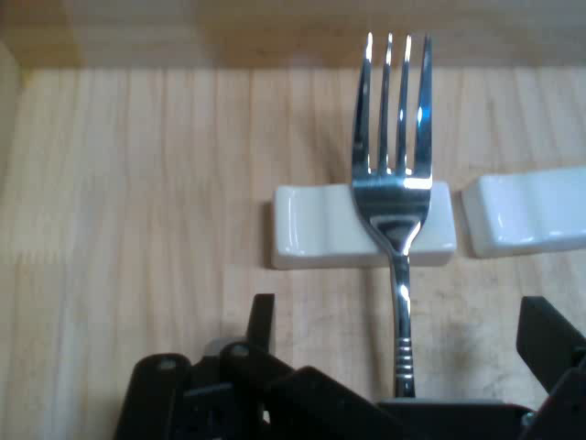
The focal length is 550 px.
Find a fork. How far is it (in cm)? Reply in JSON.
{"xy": [391, 197], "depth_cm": 22.3}
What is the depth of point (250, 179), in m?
0.249
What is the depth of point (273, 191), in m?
0.249
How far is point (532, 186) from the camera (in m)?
0.234
